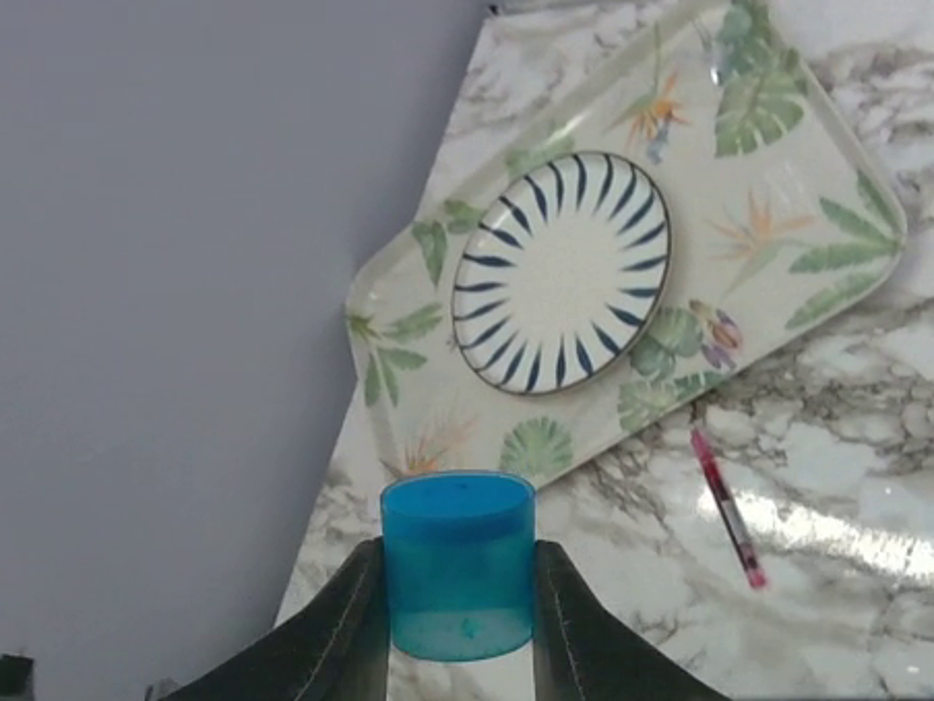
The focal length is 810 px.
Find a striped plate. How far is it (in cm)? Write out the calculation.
Location: (565, 271)
Opposite edges: (492, 386), (631, 163)
Size in pixels = √((631 − 492)² + (386 − 163)²) = 263 px
Actual size ≈ 20.3 cm
Depth = focal length × actual size / size in pixels = 810 × 20.3 / 263 = 62.5 cm
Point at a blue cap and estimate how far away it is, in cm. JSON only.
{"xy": [457, 567], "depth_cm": 13.2}
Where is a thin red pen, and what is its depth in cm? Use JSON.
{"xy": [726, 505], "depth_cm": 53.4}
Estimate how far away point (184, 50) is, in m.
0.63
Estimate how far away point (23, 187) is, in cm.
57.1
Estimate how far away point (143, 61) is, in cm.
60.8
